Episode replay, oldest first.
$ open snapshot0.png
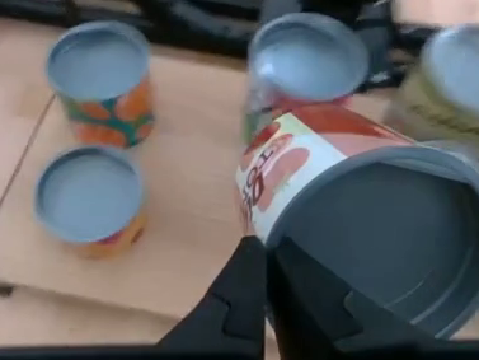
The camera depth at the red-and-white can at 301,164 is 0.10 metres.
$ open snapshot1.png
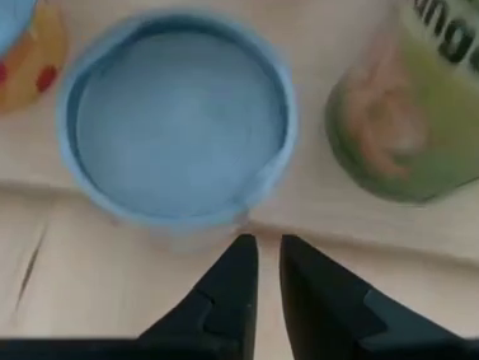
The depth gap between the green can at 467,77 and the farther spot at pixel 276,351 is 0.09 metres.
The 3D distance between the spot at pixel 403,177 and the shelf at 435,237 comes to 0.04 metres.
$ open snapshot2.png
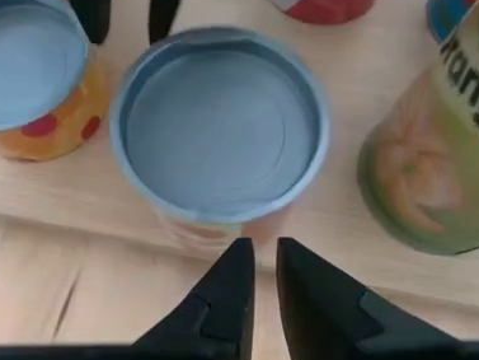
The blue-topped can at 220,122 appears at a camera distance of 0.13 metres.
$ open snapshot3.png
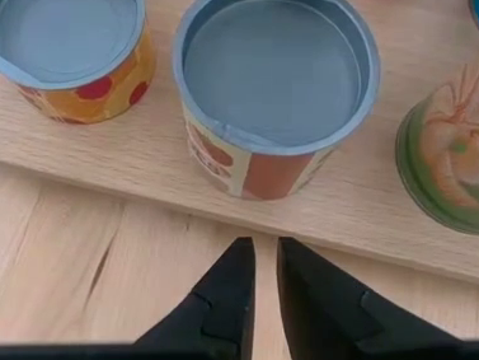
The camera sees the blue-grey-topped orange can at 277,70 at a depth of 0.13 metres.
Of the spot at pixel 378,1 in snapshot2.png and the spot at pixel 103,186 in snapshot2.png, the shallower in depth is the spot at pixel 103,186 in snapshot2.png.
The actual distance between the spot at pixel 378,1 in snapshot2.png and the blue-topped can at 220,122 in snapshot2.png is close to 0.13 metres.
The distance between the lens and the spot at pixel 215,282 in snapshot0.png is 0.08 metres.
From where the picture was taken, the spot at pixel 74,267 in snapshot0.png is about 0.25 metres away.
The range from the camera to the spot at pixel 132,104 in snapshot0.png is 0.26 metres.
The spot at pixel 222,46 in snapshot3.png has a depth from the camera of 0.13 metres.
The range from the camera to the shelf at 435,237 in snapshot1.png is 0.17 metres.
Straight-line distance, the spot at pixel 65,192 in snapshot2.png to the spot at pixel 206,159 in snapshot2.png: 0.08 metres.
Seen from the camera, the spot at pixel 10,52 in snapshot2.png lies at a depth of 0.16 metres.
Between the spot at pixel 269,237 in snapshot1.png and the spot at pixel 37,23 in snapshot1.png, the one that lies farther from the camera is the spot at pixel 269,237 in snapshot1.png.
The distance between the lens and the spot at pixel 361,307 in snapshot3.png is 0.07 metres.
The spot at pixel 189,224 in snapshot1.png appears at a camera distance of 0.10 metres.
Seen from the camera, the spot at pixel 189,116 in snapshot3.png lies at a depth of 0.13 metres.
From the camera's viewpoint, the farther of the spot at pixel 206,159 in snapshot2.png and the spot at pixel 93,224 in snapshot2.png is the spot at pixel 93,224 in snapshot2.png.
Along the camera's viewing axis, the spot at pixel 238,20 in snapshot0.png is 0.42 metres out.
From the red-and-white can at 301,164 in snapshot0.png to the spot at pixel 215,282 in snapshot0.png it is 0.04 metres.
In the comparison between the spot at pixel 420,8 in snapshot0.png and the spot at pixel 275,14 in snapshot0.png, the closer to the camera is the spot at pixel 275,14 in snapshot0.png.
